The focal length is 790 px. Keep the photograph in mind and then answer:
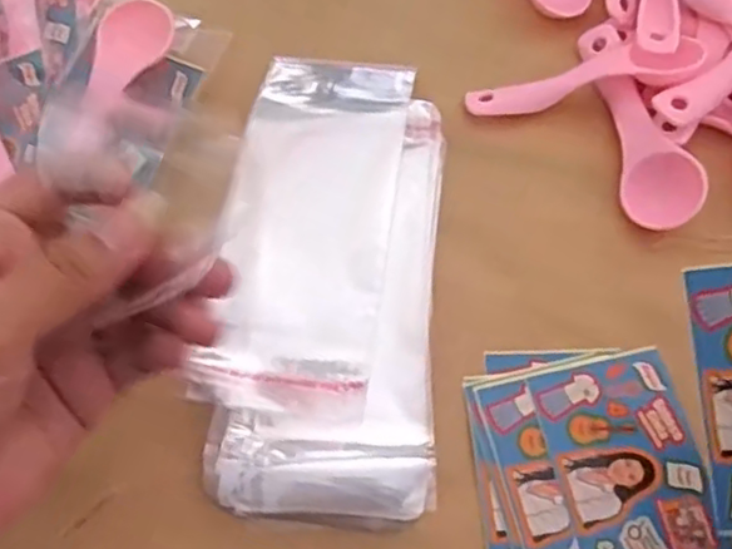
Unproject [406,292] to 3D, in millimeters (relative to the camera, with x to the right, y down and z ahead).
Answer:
(18, 8, 339)

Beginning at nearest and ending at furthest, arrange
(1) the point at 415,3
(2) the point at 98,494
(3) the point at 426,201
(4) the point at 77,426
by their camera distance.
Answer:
(4) the point at 77,426, (2) the point at 98,494, (3) the point at 426,201, (1) the point at 415,3

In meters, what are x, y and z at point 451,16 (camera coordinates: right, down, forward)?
(0.045, -0.136, 0.414)

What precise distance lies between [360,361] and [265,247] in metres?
0.07

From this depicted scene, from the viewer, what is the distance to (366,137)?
0.36 m

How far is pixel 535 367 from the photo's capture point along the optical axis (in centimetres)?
33.4

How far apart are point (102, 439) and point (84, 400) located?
41 millimetres

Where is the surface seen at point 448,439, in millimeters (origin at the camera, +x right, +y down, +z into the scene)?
(33, 67, 321)

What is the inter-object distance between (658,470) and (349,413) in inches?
4.96

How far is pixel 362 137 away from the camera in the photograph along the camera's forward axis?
1.191 feet

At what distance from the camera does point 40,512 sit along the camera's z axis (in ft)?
1.04

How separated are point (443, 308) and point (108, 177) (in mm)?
148

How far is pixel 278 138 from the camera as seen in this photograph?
1.193 ft

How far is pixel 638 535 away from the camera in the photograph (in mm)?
304

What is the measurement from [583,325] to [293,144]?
15.3 centimetres

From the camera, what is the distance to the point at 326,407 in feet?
1.03

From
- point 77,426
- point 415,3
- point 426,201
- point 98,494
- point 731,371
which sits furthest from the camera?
point 415,3

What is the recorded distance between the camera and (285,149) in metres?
0.36

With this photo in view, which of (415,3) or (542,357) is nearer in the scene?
(542,357)

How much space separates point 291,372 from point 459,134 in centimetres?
14.2

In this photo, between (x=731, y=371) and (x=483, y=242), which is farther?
(x=483, y=242)

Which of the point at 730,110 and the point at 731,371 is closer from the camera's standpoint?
the point at 731,371

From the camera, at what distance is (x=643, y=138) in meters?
0.36
